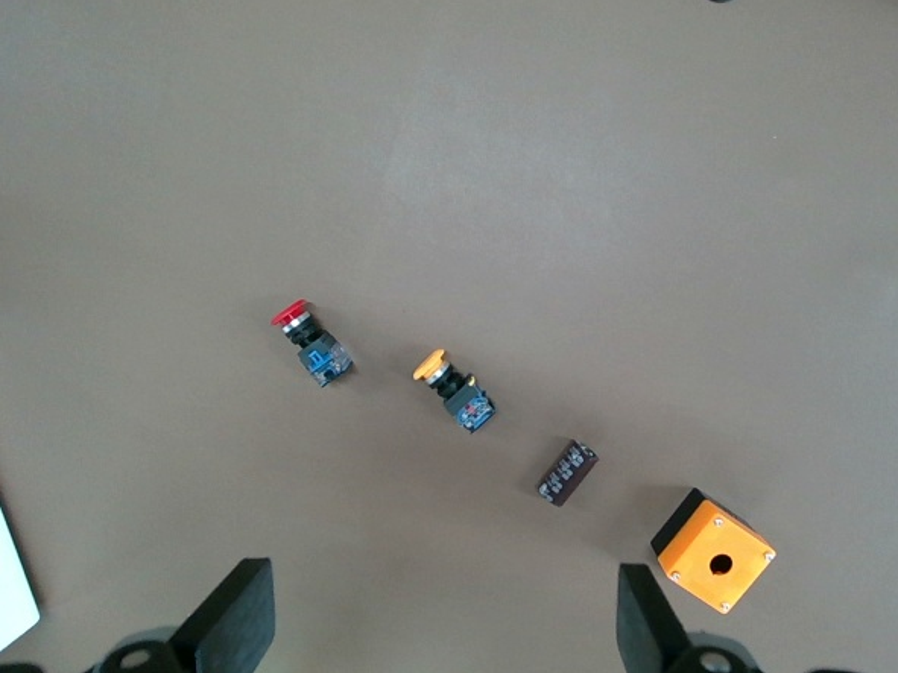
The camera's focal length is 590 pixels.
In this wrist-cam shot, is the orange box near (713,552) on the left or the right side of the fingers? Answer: For the orange box near (713,552), it's right.
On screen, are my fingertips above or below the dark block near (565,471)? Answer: In the image, the fingertips are below the dark block near (565,471).
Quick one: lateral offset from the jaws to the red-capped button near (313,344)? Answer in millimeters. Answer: Maybe 147 mm left.
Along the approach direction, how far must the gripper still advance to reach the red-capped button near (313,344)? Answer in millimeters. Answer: Looks like 382 mm.
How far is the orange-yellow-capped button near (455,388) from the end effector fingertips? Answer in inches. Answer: Around 15.4 in to the orange-yellow-capped button near (455,388).
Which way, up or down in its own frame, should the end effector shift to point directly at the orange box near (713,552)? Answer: You'd move down.
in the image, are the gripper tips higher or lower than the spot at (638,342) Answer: The gripper tips are lower in the image.
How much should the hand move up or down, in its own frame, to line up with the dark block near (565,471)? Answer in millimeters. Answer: Go 90 mm down.
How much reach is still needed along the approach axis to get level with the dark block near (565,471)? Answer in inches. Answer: Roughly 15.6 in ahead of the tips.
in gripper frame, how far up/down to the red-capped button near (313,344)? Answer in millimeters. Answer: It's 34 mm up.
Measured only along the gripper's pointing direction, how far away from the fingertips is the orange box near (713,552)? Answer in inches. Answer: 14.0 in along the approach axis.
